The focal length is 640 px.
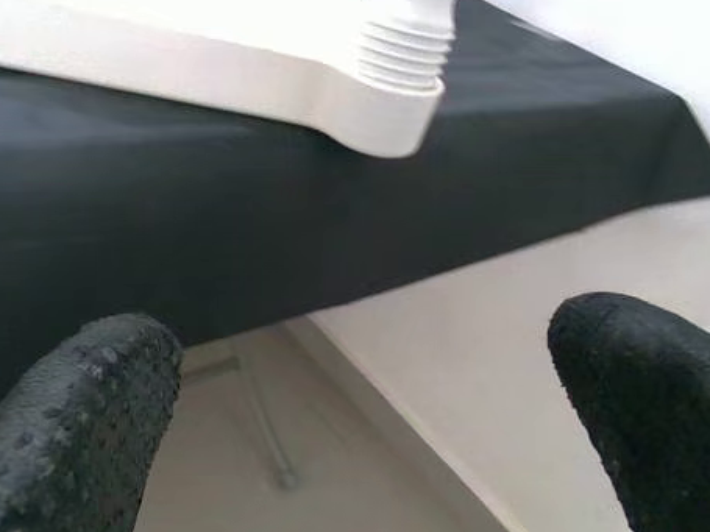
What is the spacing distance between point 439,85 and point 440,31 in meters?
0.03

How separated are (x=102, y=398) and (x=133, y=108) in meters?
0.27

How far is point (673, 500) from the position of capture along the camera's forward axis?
0.249 ft

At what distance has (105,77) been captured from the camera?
0.31 metres

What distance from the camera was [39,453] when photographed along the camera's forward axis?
60mm

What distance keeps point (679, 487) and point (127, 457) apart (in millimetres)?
66

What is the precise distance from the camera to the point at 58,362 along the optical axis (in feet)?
0.24

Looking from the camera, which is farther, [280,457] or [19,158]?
[280,457]

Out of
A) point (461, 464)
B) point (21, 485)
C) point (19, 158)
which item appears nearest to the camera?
point (21, 485)

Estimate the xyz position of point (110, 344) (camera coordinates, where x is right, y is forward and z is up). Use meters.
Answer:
(-0.031, 0.079, -0.010)

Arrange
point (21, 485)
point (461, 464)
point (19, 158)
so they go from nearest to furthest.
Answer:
point (21, 485) → point (19, 158) → point (461, 464)

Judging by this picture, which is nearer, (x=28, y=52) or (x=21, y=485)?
(x=21, y=485)

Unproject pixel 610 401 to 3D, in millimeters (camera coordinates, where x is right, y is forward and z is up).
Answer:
(35, 88, -19)

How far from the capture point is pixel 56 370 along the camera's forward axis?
71mm

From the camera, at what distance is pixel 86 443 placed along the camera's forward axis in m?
0.07

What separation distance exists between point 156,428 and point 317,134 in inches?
9.99

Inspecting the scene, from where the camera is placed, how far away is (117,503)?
0.244ft

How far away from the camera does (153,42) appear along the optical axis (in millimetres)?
309

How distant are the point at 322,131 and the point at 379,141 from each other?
3.1 centimetres

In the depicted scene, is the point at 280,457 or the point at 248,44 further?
the point at 280,457

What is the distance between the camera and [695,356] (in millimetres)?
75

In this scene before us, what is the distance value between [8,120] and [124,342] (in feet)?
0.76

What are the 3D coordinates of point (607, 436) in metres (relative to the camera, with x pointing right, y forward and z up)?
(0.035, 0.090, -0.024)
